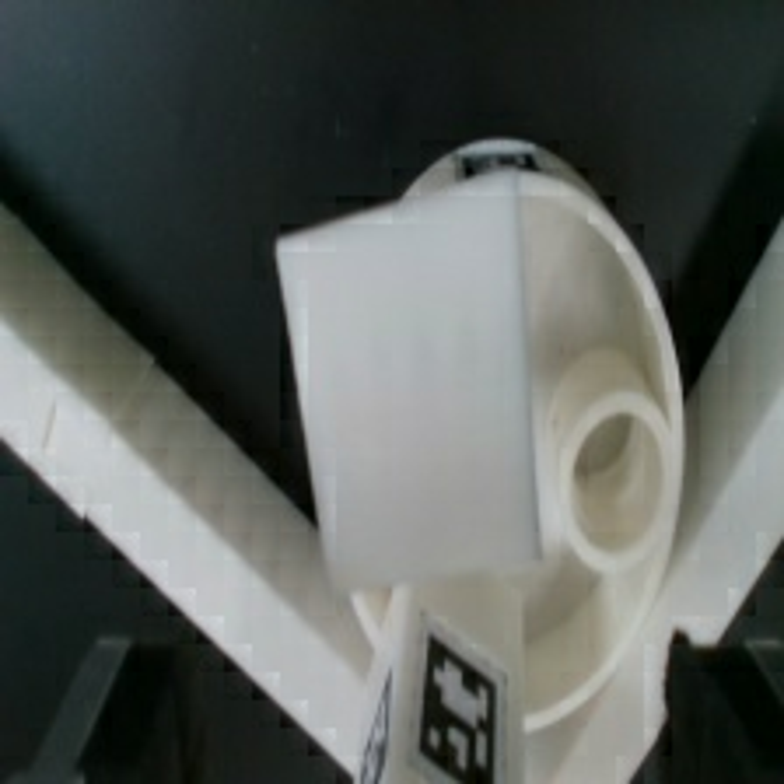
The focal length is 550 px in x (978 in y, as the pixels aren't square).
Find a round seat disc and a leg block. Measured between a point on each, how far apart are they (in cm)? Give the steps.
Round seat disc: at (624, 334), depth ≈ 16.2 cm
Leg block: at (421, 369), depth ≈ 8.1 cm
Gap across the image ≈ 6.3 cm
Depth gap = 16.2 - 8.1 = 8.1 cm
Total distance = sqrt(gap across the image^2 + depth gap^2) = sqrt(6.3^2 + 8.1^2) = 10.3 cm
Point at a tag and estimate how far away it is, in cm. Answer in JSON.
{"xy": [456, 701], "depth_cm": 13.8}
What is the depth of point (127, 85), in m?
0.17
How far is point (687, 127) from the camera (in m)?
0.16
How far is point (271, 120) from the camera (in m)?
0.17
